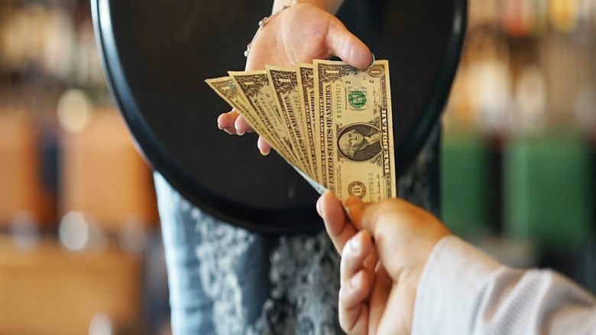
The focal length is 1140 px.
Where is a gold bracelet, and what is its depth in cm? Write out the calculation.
Location: (262, 25)
Opposite edges: (244, 56), (290, 4)
Span in pixels = √((290 − 244)² + (56 − 4)²) = 69 px
Physical span ≈ 6.2 cm
Distance from the camera = focal length × physical span / span in pixels = 1140 × 6.2 / 69 = 102.4 cm
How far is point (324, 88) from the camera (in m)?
0.965
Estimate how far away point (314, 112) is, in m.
0.975
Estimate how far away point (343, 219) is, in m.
0.925
